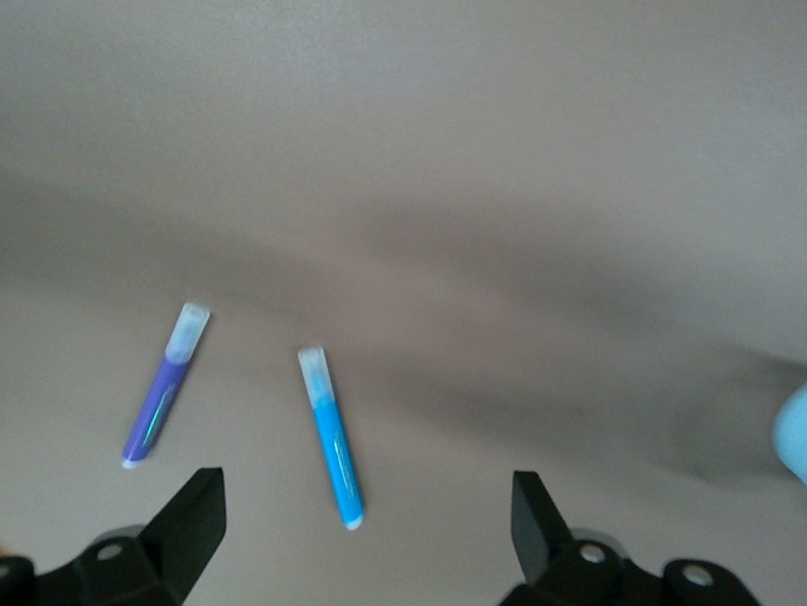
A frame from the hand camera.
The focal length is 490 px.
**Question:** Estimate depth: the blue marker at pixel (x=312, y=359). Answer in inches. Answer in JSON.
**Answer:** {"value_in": 11.5}

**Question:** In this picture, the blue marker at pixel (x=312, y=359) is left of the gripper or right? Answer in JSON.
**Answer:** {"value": "left"}

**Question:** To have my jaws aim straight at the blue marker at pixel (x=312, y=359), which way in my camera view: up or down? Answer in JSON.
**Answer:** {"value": "up"}

